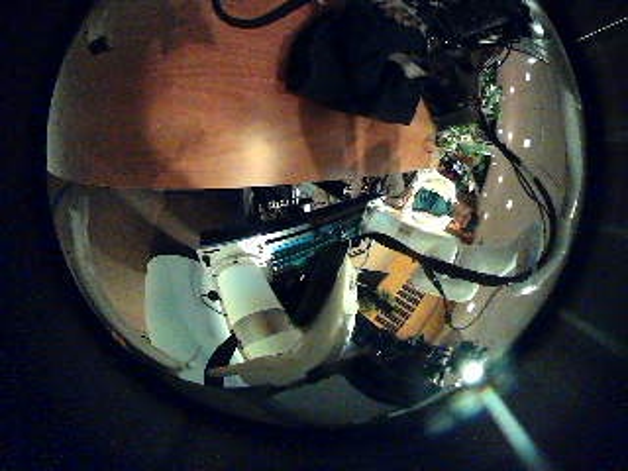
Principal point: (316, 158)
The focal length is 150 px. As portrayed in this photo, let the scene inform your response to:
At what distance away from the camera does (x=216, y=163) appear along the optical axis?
14.9cm

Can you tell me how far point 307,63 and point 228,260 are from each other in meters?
0.345

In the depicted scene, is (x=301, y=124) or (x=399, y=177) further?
(x=399, y=177)

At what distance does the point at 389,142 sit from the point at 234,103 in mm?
366

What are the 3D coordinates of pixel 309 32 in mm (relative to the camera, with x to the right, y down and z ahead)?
(-10, -176, 166)

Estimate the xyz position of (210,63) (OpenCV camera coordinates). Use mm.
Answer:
(-112, -101, 118)

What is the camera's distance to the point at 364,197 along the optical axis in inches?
19.65

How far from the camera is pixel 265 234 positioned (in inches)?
10.40

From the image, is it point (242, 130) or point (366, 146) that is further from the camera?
point (366, 146)

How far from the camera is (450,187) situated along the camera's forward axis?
0.980 m

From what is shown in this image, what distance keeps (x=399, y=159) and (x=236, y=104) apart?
46.5cm

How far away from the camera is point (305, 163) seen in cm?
22.4

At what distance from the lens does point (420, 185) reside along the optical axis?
3.518 feet

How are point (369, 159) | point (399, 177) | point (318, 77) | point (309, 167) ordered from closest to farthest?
1. point (318, 77)
2. point (309, 167)
3. point (369, 159)
4. point (399, 177)

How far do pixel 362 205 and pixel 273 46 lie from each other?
0.466m

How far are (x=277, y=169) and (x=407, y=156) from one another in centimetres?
47.3

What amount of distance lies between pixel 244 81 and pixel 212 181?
12.0cm

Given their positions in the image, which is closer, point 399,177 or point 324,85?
point 324,85

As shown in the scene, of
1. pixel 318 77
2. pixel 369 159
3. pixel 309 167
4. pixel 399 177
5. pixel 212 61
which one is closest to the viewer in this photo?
pixel 212 61

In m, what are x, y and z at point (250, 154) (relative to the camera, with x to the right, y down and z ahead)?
(-0.080, -0.006, 0.171)

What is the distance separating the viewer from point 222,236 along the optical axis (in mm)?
229

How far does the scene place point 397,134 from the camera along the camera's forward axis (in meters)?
0.393

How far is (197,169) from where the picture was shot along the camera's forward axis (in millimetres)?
136
